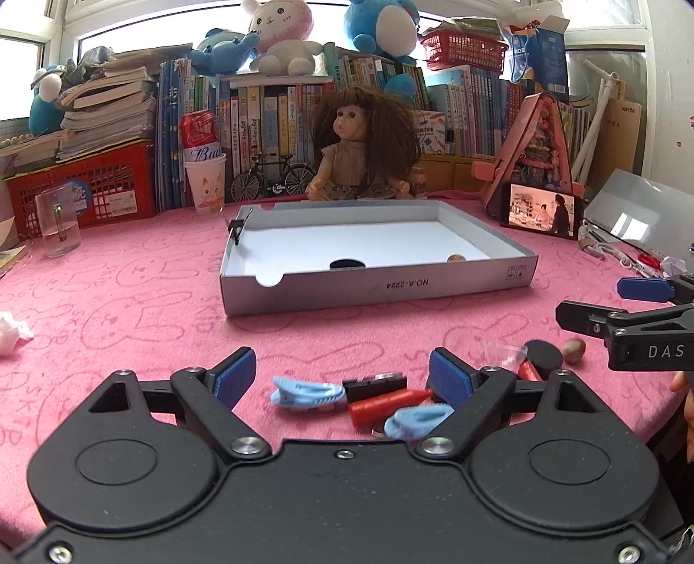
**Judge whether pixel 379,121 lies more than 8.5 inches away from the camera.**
yep

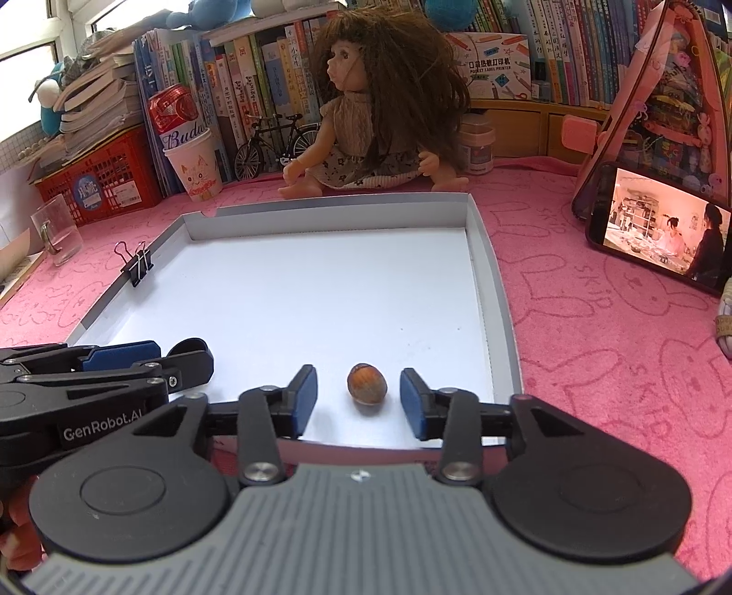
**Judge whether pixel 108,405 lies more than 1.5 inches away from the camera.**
yep

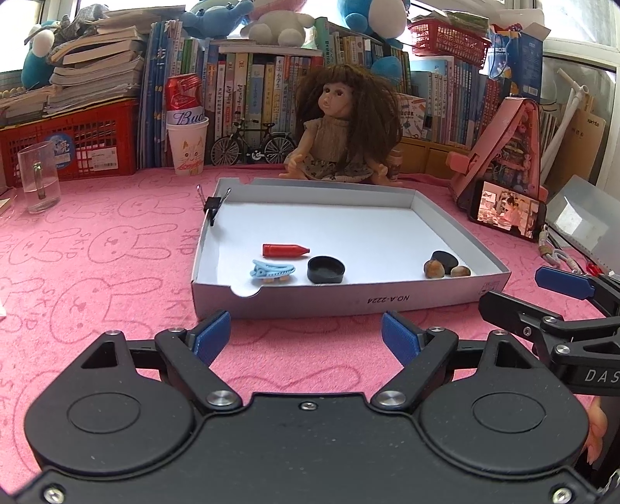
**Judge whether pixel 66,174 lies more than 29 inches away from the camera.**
nope

